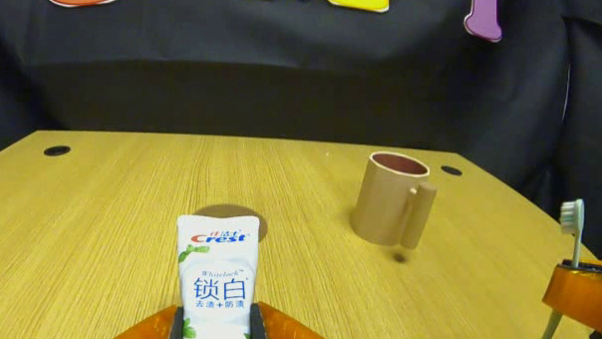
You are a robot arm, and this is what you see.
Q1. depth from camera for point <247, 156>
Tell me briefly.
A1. Point <247, 156> is at a depth of 55.8 cm.

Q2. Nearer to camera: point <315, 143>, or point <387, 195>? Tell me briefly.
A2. Between point <315, 143> and point <387, 195>, the lens is nearest to point <387, 195>.

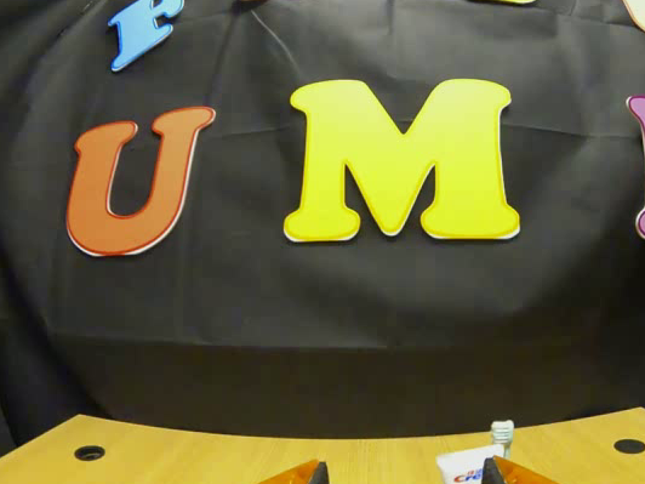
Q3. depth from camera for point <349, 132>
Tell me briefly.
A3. Point <349, 132> is at a depth of 56.1 cm.

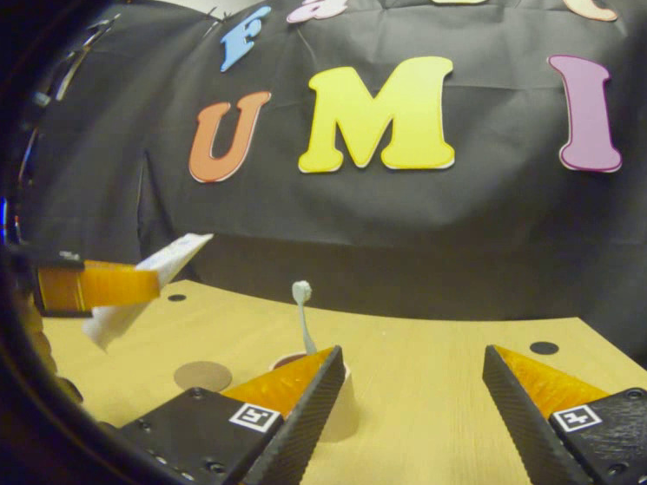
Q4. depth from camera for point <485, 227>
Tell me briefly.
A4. Point <485, 227> is at a depth of 44.9 cm.

